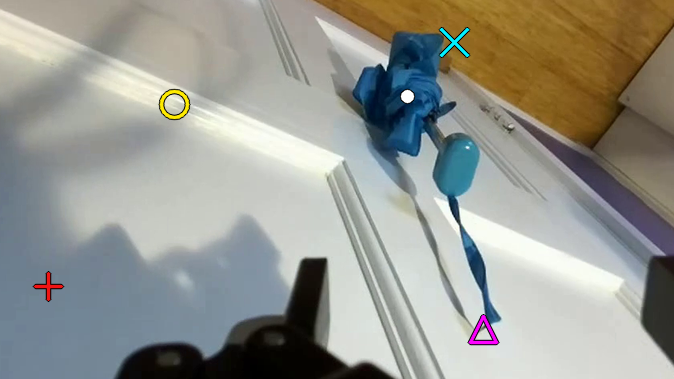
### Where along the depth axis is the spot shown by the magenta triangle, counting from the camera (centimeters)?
roughly 35.6 cm

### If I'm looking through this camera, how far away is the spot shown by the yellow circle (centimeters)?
roughly 45.6 cm

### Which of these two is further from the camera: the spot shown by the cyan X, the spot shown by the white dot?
the spot shown by the cyan X

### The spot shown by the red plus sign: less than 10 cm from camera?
no

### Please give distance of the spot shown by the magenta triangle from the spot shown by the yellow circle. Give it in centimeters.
roughly 27.9 cm

